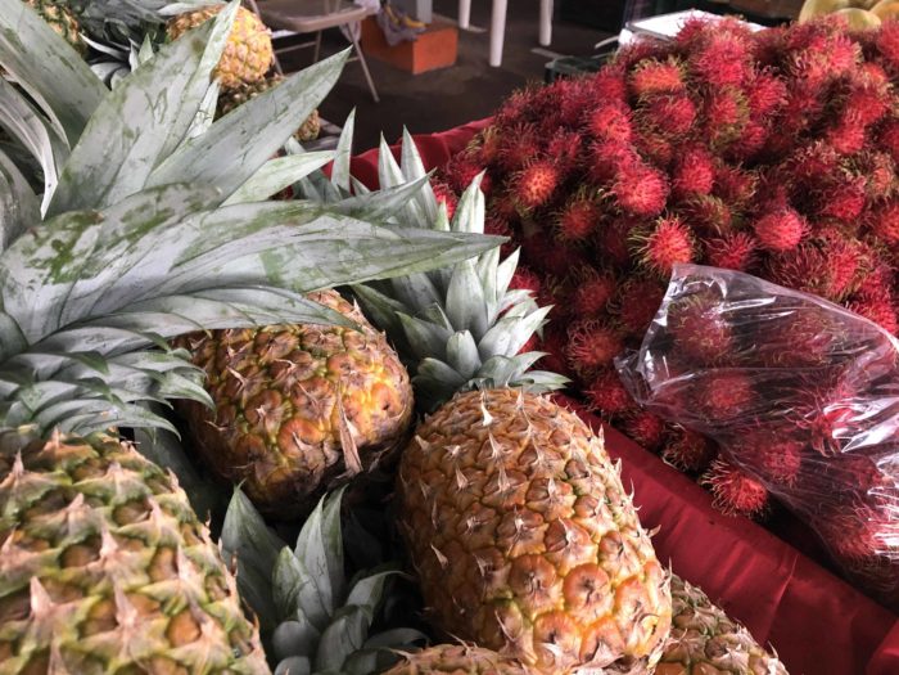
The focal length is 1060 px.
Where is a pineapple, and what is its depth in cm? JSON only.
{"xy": [511, 476], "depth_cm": 53.5}
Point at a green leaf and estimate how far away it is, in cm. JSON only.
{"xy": [249, 133], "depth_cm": 47.4}
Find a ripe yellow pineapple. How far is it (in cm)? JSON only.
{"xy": [297, 406], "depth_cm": 56.2}
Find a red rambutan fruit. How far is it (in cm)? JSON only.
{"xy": [700, 328], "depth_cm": 71.7}
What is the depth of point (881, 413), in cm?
66.2
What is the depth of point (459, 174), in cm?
85.5
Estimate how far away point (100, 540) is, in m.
0.41
